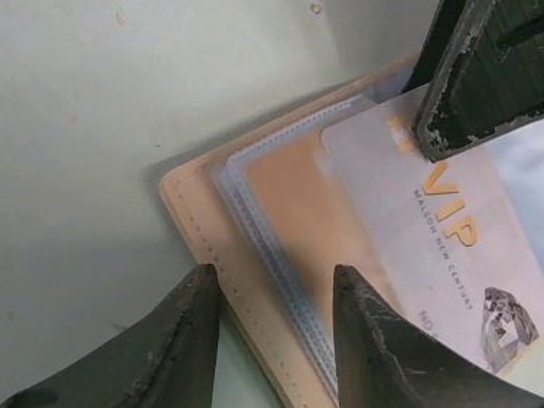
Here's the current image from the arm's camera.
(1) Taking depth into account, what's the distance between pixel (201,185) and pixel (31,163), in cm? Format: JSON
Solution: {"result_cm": 4.0}
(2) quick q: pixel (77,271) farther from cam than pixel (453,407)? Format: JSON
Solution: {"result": true}
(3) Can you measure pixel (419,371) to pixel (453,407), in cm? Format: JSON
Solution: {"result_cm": 1.6}
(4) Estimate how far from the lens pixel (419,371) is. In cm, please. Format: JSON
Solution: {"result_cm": 8.3}
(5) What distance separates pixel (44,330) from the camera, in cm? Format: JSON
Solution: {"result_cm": 13.3}
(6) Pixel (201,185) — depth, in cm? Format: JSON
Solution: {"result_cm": 15.5}
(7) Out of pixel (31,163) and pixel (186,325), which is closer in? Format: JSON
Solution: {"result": "pixel (186,325)"}
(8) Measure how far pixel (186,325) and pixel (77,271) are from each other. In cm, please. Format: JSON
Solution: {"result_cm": 4.6}
